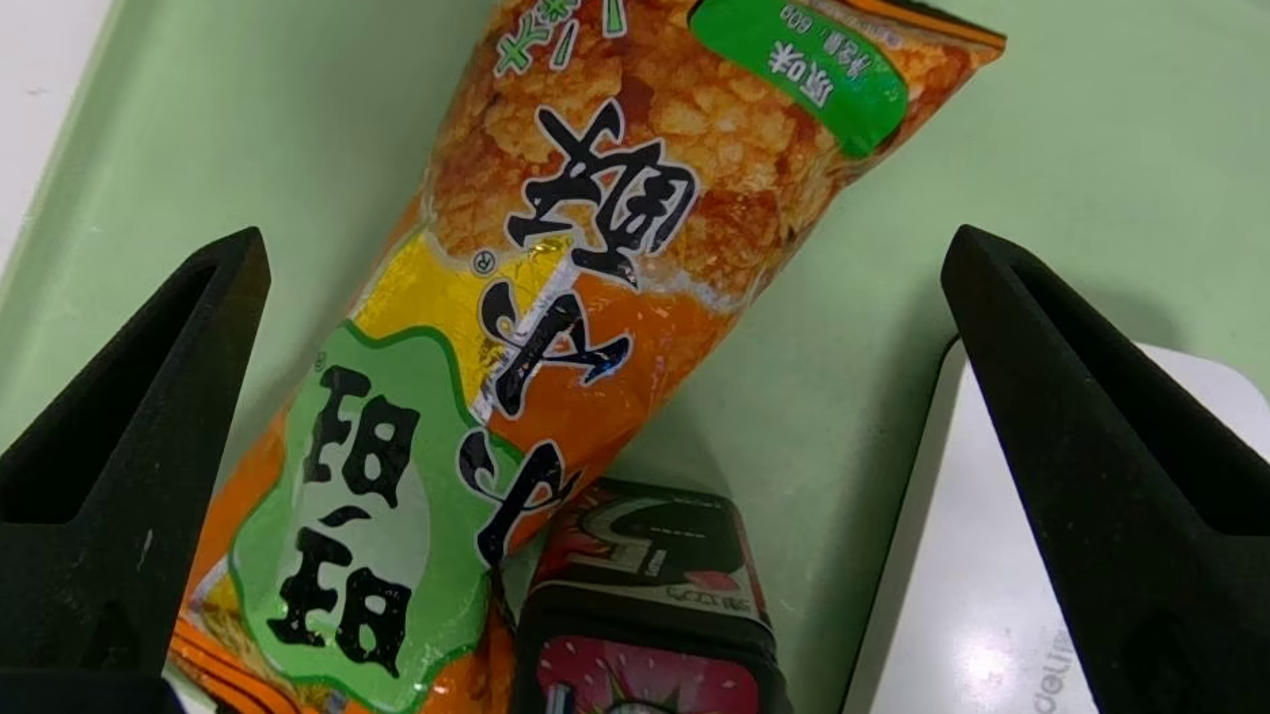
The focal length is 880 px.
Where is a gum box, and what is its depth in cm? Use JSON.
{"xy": [646, 627], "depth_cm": 13.6}
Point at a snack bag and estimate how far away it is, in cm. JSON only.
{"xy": [604, 208], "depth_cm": 15.3}
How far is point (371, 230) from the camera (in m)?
0.220
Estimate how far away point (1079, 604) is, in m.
0.086
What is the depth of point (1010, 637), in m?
0.174
